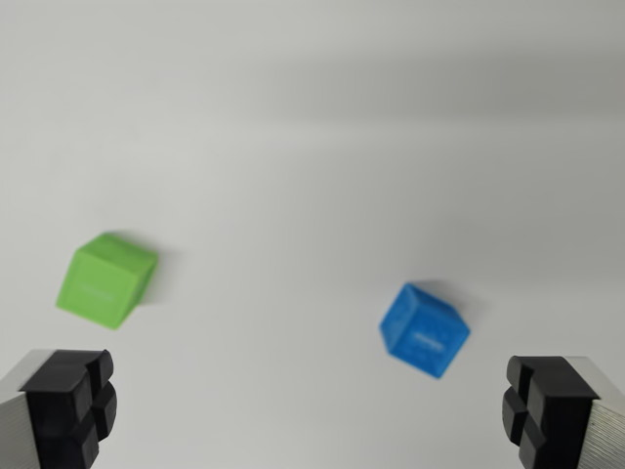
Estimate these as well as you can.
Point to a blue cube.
424,329
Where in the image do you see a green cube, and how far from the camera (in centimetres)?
105,278, 40 centimeters
